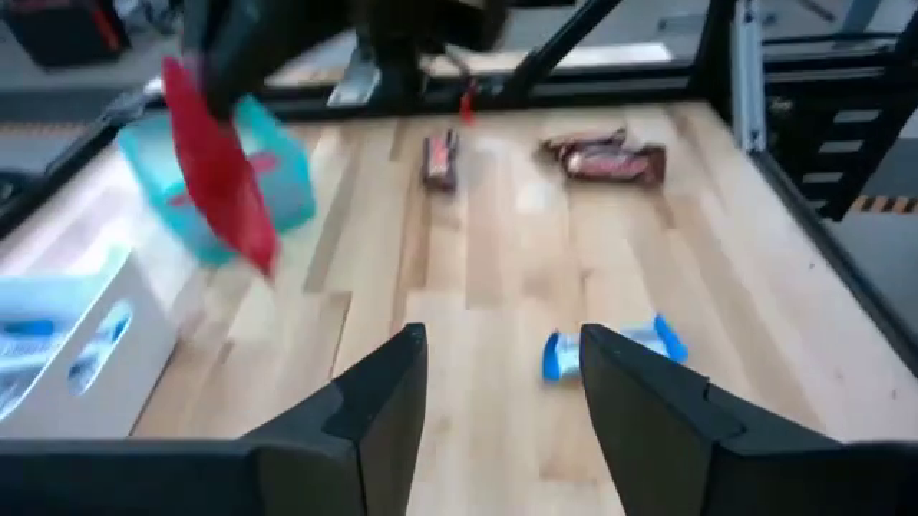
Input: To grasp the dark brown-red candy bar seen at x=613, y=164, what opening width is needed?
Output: ~0.035 m
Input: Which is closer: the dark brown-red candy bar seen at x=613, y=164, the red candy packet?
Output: the red candy packet
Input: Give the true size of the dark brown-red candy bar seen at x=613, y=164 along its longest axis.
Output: ~0.092 m
